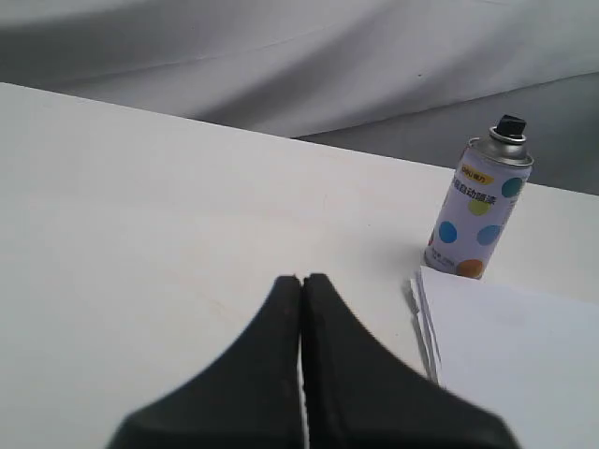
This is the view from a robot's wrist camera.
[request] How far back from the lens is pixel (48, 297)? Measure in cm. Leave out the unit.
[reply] 34.9
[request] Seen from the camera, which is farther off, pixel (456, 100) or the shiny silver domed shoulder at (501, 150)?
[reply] pixel (456, 100)
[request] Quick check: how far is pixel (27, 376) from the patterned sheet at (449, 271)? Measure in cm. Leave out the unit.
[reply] not in the image
